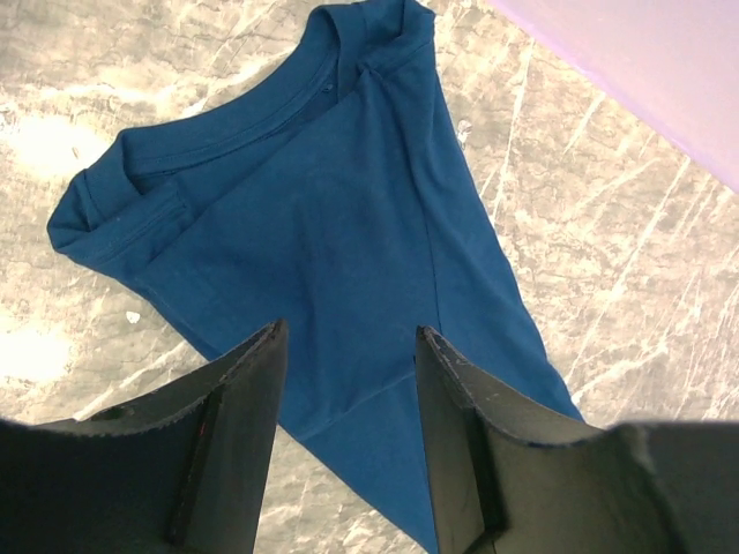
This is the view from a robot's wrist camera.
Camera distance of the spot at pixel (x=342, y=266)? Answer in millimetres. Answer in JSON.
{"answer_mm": 303}
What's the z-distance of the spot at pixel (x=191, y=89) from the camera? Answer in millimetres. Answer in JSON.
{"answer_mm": 248}
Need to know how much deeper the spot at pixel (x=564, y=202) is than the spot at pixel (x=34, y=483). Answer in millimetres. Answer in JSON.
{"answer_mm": 349}
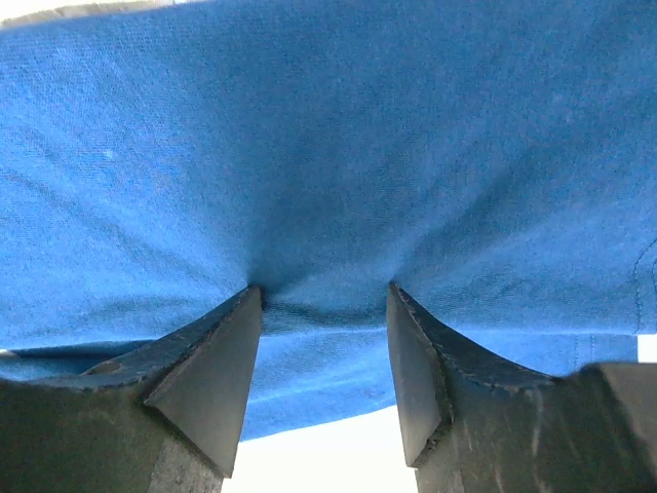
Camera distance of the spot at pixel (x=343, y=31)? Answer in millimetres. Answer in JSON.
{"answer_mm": 89}
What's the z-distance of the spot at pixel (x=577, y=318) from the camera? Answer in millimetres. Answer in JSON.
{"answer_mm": 156}
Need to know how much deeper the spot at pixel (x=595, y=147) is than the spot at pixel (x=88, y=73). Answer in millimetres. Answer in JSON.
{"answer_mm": 23}
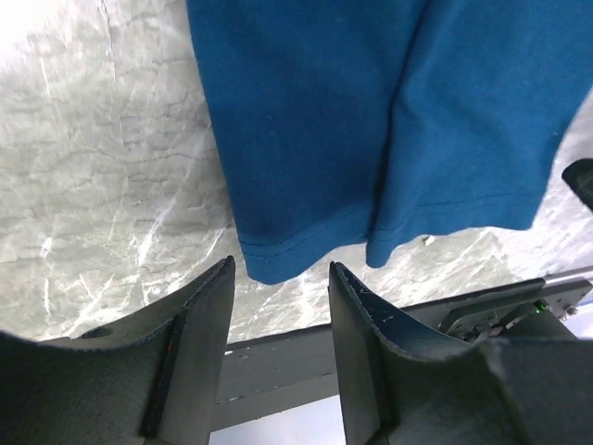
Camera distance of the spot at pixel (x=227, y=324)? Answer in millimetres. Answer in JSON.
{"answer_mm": 134}
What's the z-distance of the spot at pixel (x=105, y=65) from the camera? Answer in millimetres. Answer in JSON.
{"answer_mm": 109}
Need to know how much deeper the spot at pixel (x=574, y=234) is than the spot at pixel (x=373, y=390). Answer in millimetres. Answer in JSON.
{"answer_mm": 241}
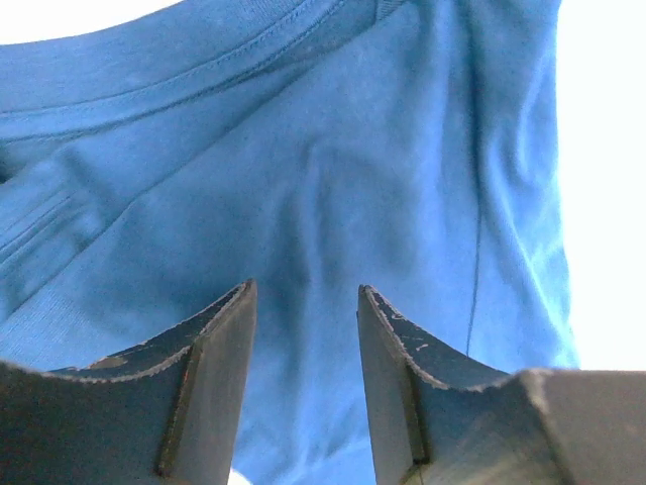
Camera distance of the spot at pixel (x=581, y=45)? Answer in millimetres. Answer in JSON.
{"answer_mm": 175}
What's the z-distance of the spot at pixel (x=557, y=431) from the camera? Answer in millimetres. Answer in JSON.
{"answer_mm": 31}
